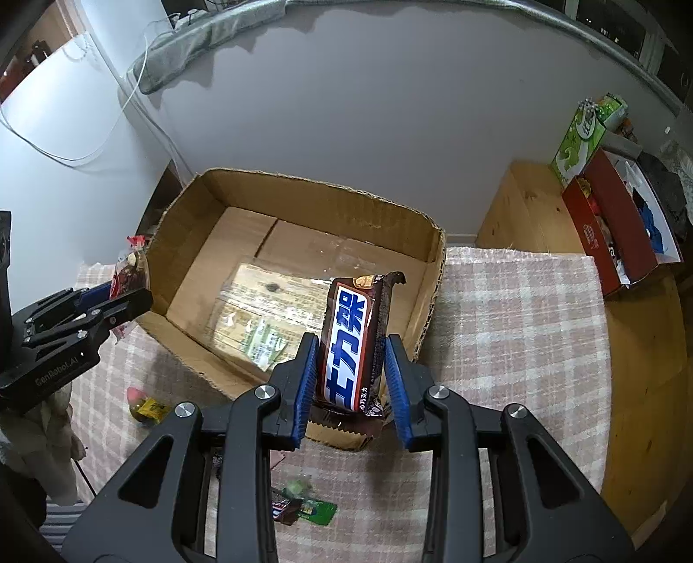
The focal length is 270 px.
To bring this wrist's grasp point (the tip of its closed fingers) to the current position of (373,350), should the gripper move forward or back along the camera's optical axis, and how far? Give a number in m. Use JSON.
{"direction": "back", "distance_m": 0.024}

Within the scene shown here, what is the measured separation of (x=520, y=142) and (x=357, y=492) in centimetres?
76.7

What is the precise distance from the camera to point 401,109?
49.8 cm

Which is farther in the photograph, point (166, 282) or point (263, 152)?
point (263, 152)

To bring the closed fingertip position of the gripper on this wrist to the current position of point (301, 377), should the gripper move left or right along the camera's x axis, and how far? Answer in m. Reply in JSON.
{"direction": "left", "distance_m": 0.017}

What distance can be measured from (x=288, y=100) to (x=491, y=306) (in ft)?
1.81

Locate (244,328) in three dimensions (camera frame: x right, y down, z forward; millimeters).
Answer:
(-81, 42, 194)

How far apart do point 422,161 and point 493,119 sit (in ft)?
0.73

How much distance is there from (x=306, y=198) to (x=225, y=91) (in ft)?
1.51

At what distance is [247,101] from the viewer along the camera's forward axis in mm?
477

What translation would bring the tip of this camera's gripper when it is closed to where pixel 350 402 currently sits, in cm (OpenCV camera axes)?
(0.0, 1.7, -2.8)

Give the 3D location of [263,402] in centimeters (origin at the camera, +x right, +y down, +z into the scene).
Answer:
(-2.5, 3.9, 7.1)

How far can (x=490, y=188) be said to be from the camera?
697 mm

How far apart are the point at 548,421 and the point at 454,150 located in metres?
0.63

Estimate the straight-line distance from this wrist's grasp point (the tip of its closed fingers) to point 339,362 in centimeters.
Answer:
2.4

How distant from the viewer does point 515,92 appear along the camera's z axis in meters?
0.40

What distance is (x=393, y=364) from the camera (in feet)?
0.32

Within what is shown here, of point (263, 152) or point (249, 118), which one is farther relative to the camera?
point (263, 152)

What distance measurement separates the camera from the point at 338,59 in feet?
1.29

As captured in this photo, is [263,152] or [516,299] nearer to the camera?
[516,299]

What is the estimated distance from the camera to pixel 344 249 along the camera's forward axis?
245mm

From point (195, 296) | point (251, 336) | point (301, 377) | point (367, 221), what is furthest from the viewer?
point (195, 296)

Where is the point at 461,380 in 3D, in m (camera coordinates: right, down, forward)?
(0.092, 0.086, 0.190)

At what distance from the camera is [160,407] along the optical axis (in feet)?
0.66

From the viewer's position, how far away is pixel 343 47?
1.207ft

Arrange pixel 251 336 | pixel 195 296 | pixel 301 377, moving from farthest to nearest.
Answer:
pixel 195 296
pixel 251 336
pixel 301 377

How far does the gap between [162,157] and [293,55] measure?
0.46 metres
